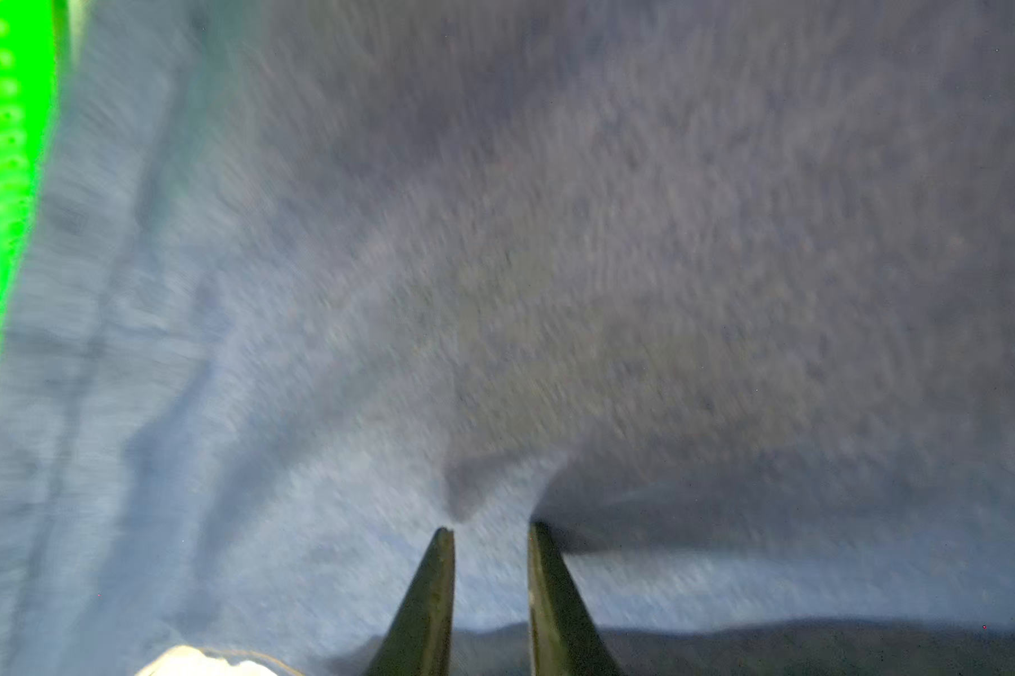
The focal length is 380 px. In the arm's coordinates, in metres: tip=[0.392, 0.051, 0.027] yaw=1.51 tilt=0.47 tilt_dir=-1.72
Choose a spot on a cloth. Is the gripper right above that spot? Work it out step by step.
Cloth: pixel (616, 268)
Going straight down, the gripper lands at: (490, 535)
Gap right in the image ≈ 0.021 m
Gap up in the image ≈ 0.066 m
Image right, in the arm's axes = (cos(yaw), sin(yaw)) = (cos(1.51), sin(1.51)) = (0.061, 0.998)
Image up, in the arm's axes = (-sin(yaw), cos(yaw)) = (-0.998, 0.061)
Move = gap right * image right + gap up * image up = 0.021 * (0.061, 0.998) + 0.066 * (-0.998, 0.061) = (-0.065, 0.025) m
New position = tip + move = (0.392, 0.051) + (-0.065, 0.025) = (0.327, 0.076) m
Length of the move = sqrt((-0.065)^2 + 0.025^2) = 0.070 m
Lined up (within 0.02 m)? 0.070 >= 0.02, so no
